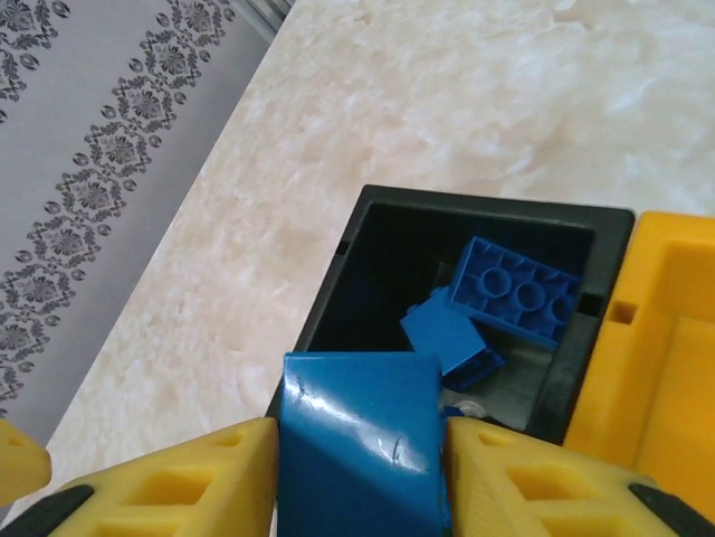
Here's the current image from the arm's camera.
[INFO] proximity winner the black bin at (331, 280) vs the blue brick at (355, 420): the blue brick
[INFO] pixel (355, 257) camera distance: 21.2 cm
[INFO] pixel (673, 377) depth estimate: 17.9 cm
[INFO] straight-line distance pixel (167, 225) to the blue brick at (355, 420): 53.2 cm
